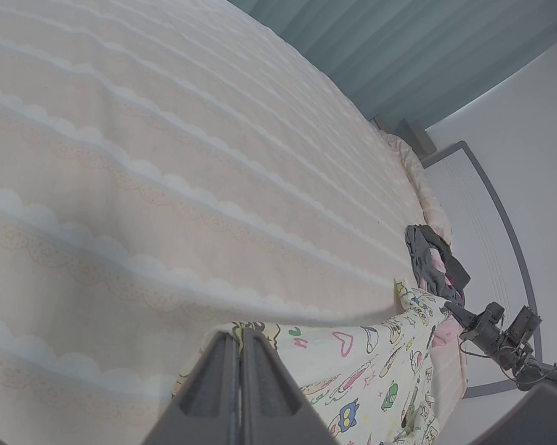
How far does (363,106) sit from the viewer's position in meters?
1.400

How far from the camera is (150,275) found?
13.1 centimetres

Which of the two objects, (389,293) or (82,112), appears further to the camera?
(389,293)

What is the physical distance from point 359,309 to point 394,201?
1.750 feet

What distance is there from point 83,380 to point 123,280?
69mm

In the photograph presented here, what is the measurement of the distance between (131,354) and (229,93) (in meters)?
0.340

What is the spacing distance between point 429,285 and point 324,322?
19.64 inches

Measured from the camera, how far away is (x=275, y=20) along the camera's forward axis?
90.2 cm

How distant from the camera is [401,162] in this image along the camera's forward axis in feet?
3.843

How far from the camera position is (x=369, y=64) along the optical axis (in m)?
1.118

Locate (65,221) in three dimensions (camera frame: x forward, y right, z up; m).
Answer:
(0.100, -0.137, 0.000)

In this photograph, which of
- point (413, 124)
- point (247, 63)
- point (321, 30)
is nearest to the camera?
point (247, 63)

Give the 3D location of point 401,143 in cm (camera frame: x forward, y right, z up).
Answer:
(122.4, 76.0, 47.1)

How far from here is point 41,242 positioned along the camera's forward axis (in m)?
0.085

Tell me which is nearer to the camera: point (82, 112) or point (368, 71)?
point (82, 112)

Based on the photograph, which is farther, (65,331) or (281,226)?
(281,226)

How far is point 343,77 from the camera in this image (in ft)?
3.925

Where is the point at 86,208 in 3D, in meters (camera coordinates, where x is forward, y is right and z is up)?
(0.113, -0.130, 0.010)

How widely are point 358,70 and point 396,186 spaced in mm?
851

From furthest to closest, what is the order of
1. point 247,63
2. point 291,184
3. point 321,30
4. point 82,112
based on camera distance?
point 321,30 → point 247,63 → point 291,184 → point 82,112

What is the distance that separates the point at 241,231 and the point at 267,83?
360 mm

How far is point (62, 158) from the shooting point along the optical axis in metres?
0.108

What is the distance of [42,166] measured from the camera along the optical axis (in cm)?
9.6
